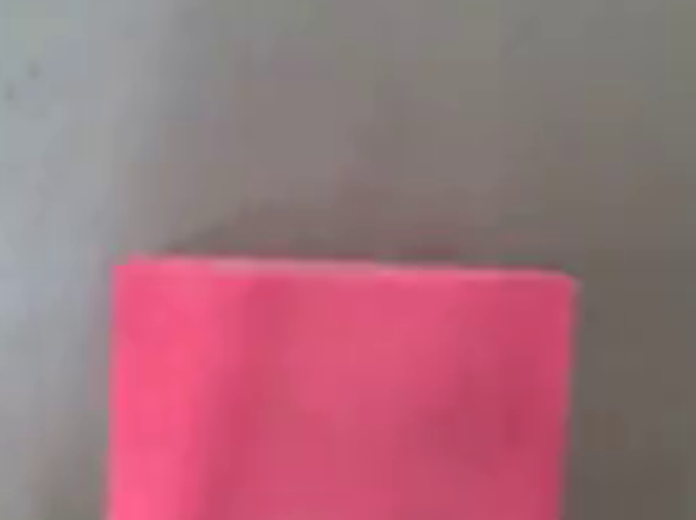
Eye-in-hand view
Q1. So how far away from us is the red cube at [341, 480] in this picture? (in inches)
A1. 5.1

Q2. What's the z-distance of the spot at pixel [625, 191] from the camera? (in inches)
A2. 7.7

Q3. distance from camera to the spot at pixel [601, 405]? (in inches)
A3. 7.7

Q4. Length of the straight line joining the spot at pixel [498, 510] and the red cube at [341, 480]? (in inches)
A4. 0.9

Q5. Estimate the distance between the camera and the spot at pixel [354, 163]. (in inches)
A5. 7.5

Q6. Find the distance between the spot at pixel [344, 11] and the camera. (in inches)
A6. 7.5

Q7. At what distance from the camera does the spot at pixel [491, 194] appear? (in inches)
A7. 7.6

